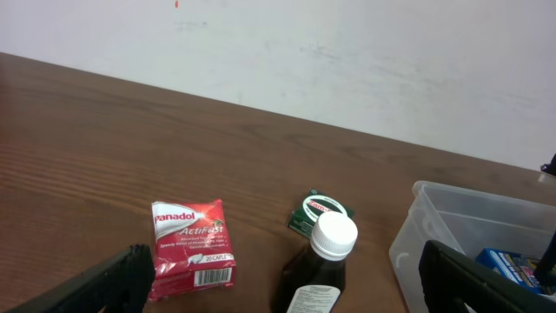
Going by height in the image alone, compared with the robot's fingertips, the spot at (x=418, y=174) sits higher.
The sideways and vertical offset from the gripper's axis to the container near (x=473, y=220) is 21.8 cm right and 13.0 cm down.
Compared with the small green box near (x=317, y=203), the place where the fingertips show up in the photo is lower.
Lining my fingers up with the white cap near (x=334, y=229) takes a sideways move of 3.8 cm right.
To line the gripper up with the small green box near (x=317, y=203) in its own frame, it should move 4.6 cm right and 13.3 cm down.
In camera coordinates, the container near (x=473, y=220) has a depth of 31.4 cm.
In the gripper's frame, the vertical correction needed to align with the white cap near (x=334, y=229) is 5.8 cm down.
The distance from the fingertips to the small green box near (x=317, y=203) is 25.8 cm.
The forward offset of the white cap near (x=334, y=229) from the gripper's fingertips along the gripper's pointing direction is 8.2 cm.
